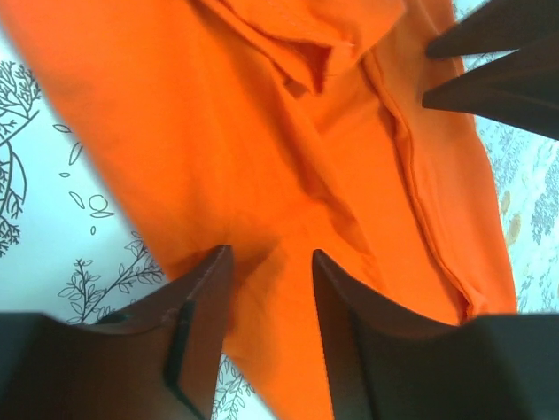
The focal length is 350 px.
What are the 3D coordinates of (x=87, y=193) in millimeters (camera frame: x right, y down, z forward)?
(-67, -6, 118)

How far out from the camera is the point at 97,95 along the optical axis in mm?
112

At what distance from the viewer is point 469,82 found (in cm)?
17.9

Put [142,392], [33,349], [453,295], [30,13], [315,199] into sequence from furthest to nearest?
[453,295], [315,199], [30,13], [142,392], [33,349]

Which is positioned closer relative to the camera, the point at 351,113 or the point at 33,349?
the point at 33,349

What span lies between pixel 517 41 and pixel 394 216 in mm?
116

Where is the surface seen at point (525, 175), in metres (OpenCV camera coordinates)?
(0.242, -0.033, 0.343)

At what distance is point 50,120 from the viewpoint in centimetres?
11.0

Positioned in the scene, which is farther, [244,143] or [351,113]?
[351,113]

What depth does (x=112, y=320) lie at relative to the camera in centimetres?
7.1

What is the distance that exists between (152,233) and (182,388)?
72 mm

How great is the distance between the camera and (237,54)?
0.135 m

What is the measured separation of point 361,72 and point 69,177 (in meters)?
0.145

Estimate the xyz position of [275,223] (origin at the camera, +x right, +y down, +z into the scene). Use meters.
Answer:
(-0.002, 0.006, 0.163)

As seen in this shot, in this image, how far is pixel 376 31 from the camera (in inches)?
5.96

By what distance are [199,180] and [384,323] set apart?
0.090 metres

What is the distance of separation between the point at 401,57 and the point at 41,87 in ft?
0.577

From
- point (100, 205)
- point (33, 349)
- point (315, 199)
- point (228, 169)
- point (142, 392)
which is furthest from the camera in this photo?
point (315, 199)

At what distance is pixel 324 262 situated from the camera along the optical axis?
4.76 inches

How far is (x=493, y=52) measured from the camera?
0.665 feet

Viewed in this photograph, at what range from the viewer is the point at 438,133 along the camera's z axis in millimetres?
229

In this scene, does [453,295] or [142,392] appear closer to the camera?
[142,392]
